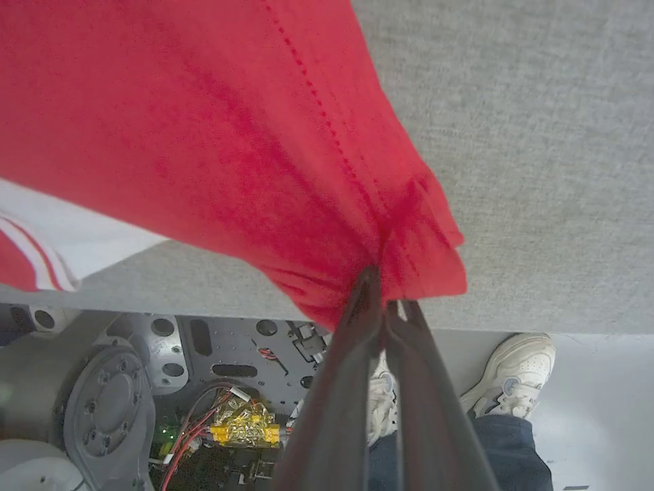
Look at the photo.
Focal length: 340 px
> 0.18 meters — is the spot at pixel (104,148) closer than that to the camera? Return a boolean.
True
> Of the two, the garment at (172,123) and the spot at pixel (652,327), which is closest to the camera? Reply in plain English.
Of the garment at (172,123) and the spot at pixel (652,327), the one in front from the camera's view is the garment at (172,123).
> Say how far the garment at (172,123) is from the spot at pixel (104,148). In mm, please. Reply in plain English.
The straight-line distance between the garment at (172,123) and the spot at pixel (104,148) is 24 millimeters.
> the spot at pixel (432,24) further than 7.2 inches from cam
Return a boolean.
False
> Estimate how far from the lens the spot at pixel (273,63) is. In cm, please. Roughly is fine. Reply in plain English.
From the lens, the spot at pixel (273,63) is about 9 centimeters away.
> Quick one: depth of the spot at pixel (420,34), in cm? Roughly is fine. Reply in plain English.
The z-distance from the camera to the spot at pixel (420,34) is 8 centimeters.
